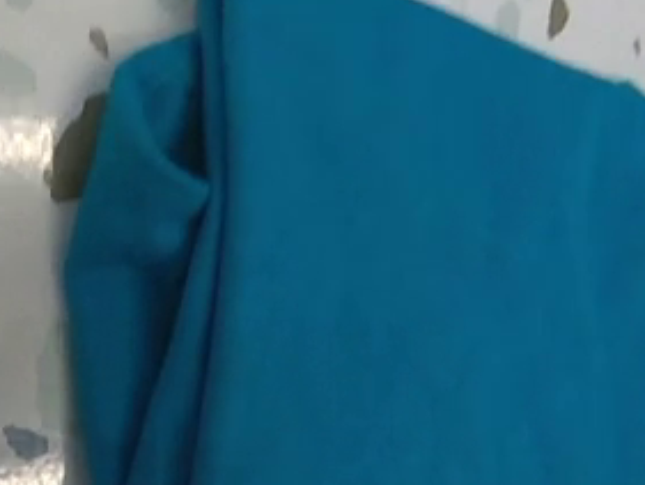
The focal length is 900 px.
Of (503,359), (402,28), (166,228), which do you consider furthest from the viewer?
(503,359)

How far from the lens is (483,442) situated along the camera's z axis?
246 mm

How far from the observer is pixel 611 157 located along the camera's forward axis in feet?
0.909

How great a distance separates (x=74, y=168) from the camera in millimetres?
189

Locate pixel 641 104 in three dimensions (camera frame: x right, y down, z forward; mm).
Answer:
(93, -39, 284)

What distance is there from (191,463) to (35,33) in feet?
0.313

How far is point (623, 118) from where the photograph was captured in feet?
0.914

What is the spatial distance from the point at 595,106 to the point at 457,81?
52mm

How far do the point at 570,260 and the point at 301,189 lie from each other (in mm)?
97

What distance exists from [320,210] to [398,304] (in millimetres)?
34

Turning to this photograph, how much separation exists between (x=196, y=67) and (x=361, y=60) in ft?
0.141

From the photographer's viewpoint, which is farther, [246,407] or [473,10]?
[473,10]

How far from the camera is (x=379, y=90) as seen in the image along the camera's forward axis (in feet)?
0.734

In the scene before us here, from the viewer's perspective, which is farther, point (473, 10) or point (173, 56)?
point (473, 10)

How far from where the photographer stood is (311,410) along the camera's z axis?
0.676ft

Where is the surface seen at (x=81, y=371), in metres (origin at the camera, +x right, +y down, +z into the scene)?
(-0.053, 0.028, 0.190)

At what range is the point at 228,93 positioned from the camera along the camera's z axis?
19.4 cm

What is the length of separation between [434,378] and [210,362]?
6.9 cm

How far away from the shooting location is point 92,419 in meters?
0.190

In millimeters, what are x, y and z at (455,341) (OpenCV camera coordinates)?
(34, 26, 239)

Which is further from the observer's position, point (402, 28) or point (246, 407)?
point (402, 28)

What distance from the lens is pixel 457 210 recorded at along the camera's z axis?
0.239 metres

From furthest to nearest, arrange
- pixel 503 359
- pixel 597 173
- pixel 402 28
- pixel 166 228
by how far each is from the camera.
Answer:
pixel 597 173 > pixel 503 359 > pixel 402 28 > pixel 166 228
